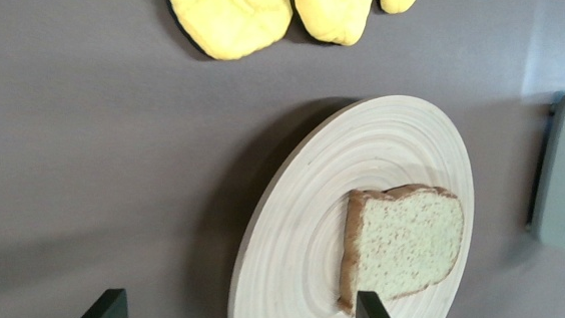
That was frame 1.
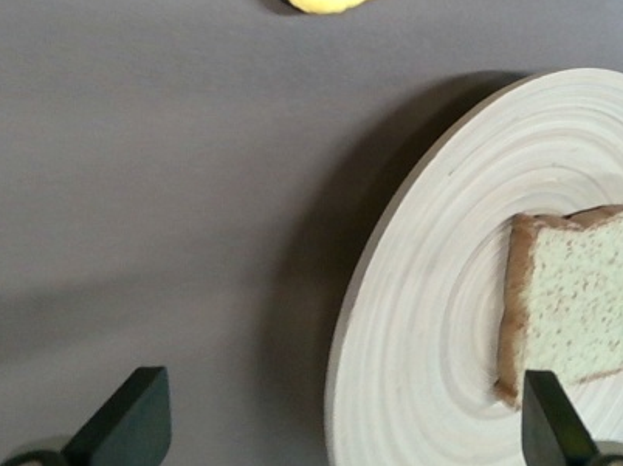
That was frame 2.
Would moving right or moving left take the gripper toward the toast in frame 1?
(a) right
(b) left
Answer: (a)
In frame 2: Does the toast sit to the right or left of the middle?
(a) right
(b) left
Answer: (a)
